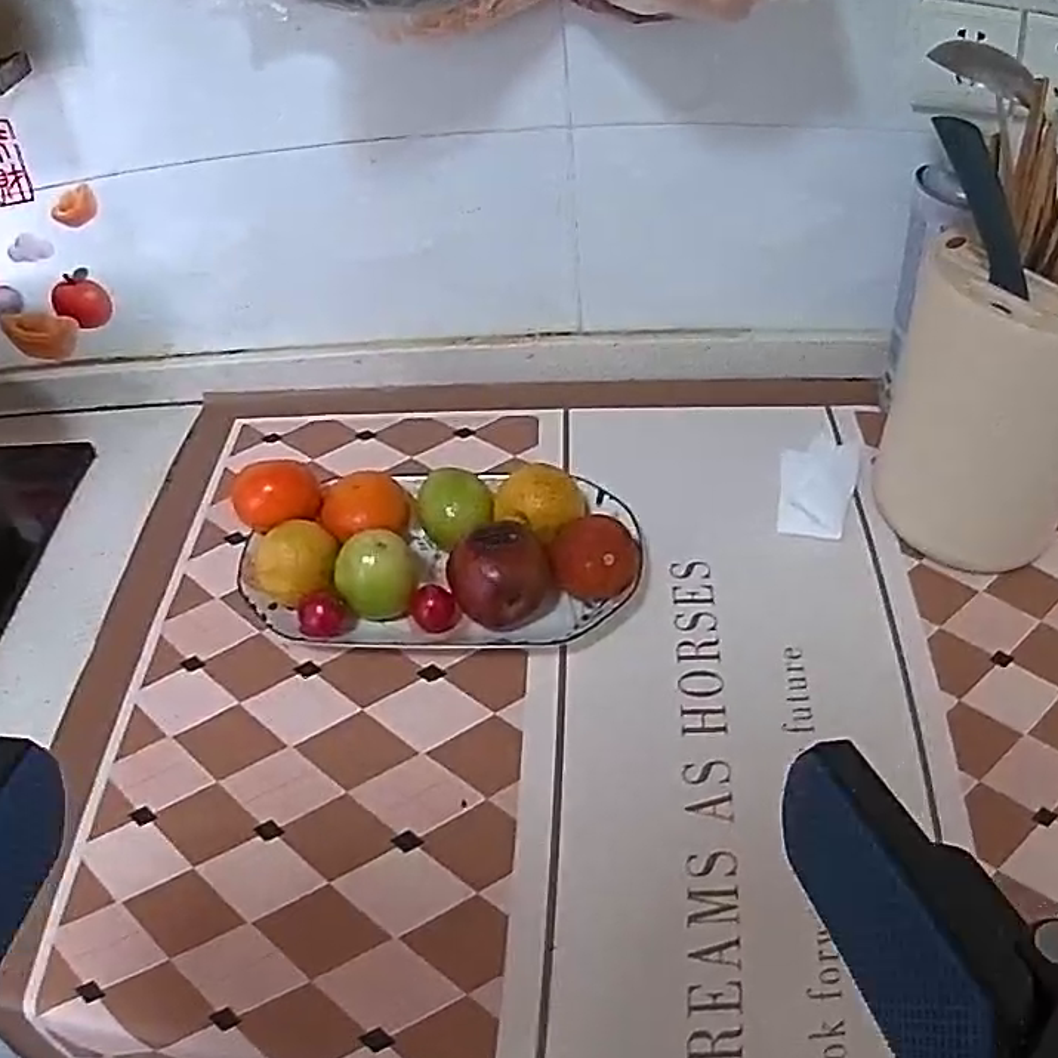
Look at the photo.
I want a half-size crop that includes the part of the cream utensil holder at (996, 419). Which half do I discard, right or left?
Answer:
Left
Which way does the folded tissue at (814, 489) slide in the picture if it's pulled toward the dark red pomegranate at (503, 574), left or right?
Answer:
Left
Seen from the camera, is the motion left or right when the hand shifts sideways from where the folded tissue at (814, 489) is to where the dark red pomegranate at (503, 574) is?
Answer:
Left
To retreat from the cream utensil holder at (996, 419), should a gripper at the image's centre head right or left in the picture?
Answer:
Left
